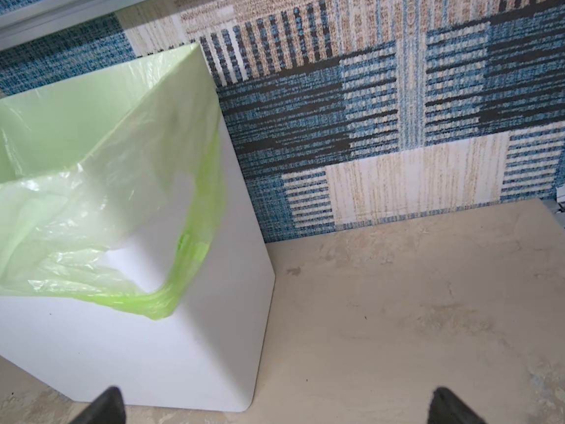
**Question:** Between the bin near (65,223) and the image centre, which has the smaller pixel x-coordinate, the centre or the object? Format: JSON
**Answer:** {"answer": "the object"}

**Question:** If the arm reached for the image centre instead of the bin near (65,223), which way would it need to shift to reach the bin near (65,223), right or left? Format: JSON
**Answer:** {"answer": "left"}

